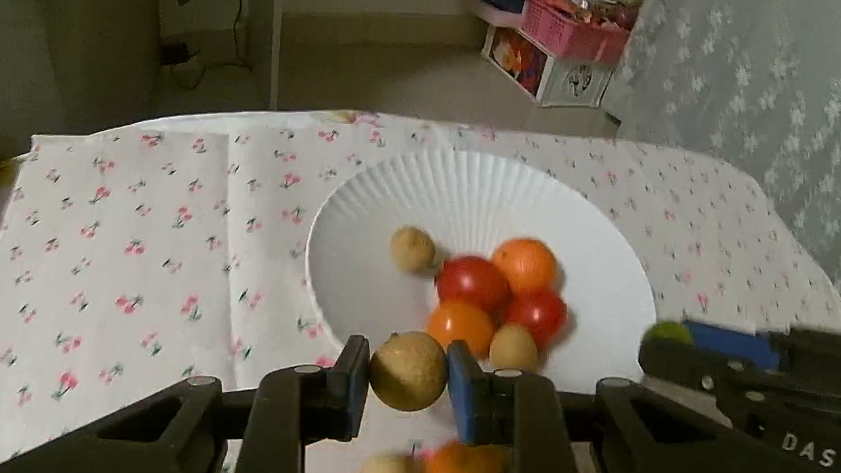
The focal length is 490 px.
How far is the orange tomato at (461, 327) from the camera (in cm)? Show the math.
True size ~ 3.4 cm
Edge pixels: (429, 317), (492, 338)
Size in pixels = sqrt((492 - 429)**2 + (338 - 317)**2) = 66 px
Distance = focal length * true size / size in pixels = 490 * 3.4 / 66 = 25.2 cm
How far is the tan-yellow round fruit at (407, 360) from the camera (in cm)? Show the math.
True size ~ 2.3 cm
Edge pixels: (407, 333), (407, 410)
Size in pixels = 410 - 333 = 77 px
Distance = focal length * true size / size in pixels = 490 * 2.3 / 77 = 14.6 cm
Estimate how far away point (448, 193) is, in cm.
33.5
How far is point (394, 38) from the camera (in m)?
1.35
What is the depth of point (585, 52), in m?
1.14
